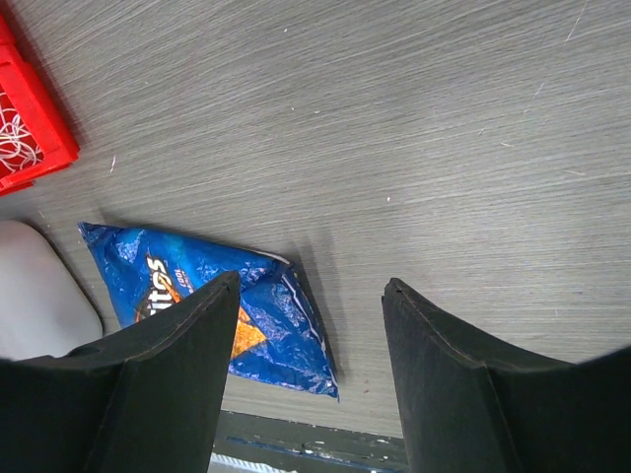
how far in front of the tool tip is the red crate at (23,88), along the approach
0.272 m
How much lateral travel brings the tool tip in line with the blue chip bag at (152,268)?
0.187 m to the left
Which way should the end effector shift to line up with the red crate at (23,88), left or right?
Left
How far forward is the blue chip bag at (152,268), measured from the fingertips along where the gripper points?
0.172 m
